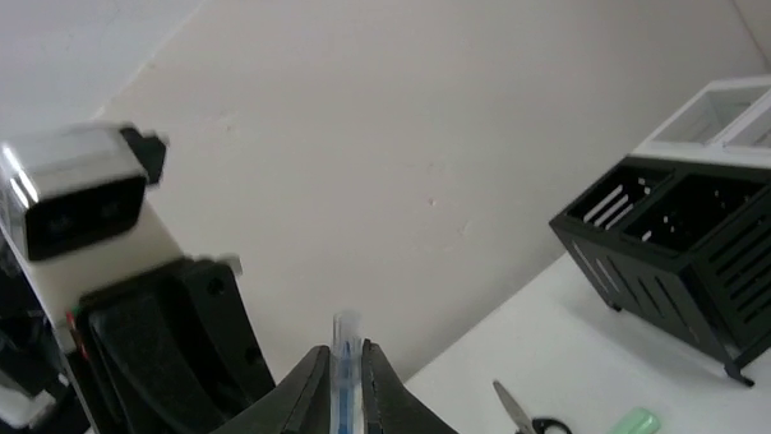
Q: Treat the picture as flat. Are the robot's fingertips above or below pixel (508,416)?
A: In the picture, the robot's fingertips are above pixel (508,416).
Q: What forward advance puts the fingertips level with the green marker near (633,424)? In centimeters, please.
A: It's 10.0 centimeters.
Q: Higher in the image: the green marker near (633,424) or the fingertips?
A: The fingertips are higher in the image.
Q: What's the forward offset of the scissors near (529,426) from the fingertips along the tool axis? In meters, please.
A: About 0.138 meters.
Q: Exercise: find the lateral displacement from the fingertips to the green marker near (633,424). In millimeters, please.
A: 231 millimeters right or so.
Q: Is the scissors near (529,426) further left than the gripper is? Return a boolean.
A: False
